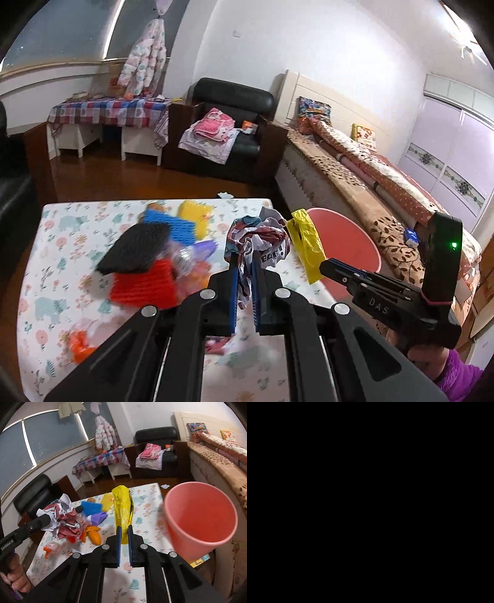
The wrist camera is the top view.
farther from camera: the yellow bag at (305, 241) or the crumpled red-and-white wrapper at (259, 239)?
yellow bag

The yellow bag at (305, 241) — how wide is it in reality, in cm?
3.4

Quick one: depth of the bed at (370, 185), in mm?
863

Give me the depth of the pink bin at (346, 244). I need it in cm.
46.7

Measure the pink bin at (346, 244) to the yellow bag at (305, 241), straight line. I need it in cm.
32.4

